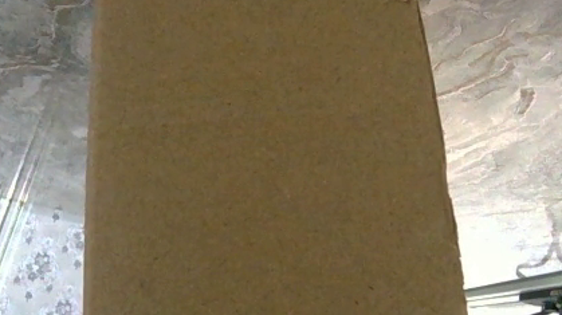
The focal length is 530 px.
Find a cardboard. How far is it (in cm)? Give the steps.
Pixel: (259, 203)
Edge pixels: (87, 189), (447, 189)
Apparent span = 447 - 87 = 360 px
Actual span ≈ 5.1 cm
Depth = focal length * actual span / apparent span = 530 * 5.1 / 360 = 7.5 cm
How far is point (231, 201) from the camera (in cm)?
7.4
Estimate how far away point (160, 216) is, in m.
0.07
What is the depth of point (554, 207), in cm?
34.5
